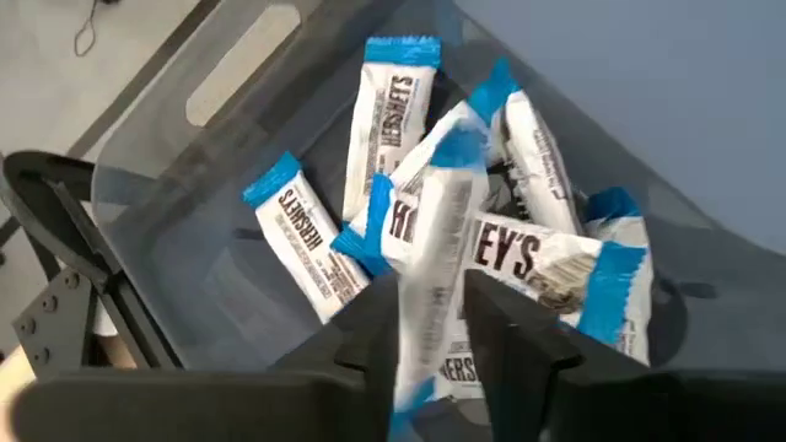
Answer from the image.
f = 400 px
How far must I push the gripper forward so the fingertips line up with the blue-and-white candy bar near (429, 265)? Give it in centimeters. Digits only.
1.6
